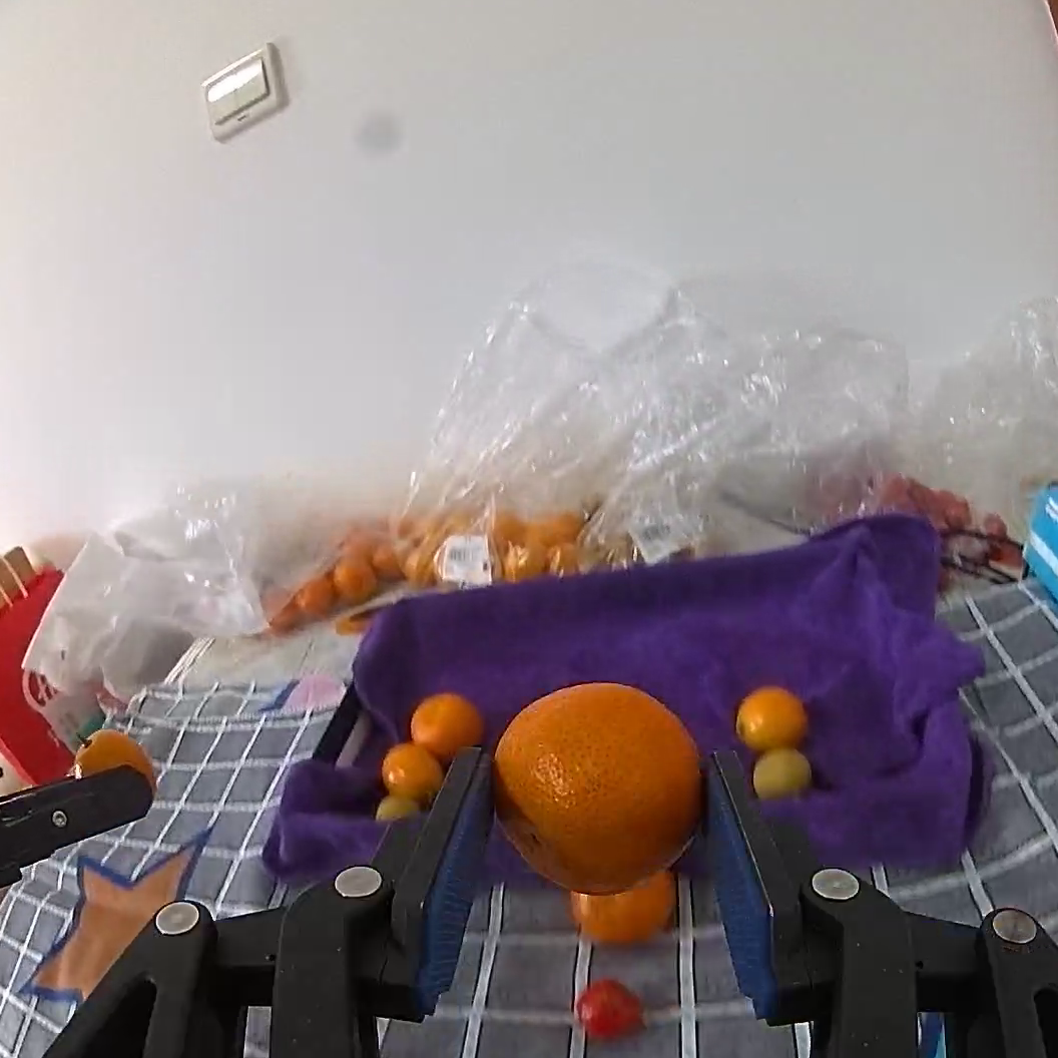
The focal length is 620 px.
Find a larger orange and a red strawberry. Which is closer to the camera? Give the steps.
Larger orange: at (598, 786), depth ≈ 9.9 cm
Red strawberry: at (608, 1007), depth ≈ 19.2 cm
Depths: 9.9 < 19.2
Answer: larger orange
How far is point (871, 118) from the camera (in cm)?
35.6
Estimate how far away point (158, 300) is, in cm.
48.0
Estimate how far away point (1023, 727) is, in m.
0.266
